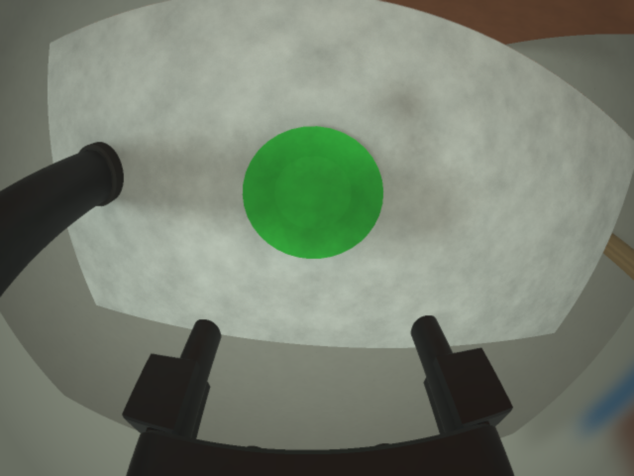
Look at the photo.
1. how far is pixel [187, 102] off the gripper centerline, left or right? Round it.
6 in left
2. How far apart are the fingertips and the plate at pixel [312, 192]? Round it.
8 in
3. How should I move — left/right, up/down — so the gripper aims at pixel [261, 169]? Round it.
2 in left; 1 in up
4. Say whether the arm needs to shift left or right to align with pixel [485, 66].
right
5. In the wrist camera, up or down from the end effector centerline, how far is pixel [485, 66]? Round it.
7 in up
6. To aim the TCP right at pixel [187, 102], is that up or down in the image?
up
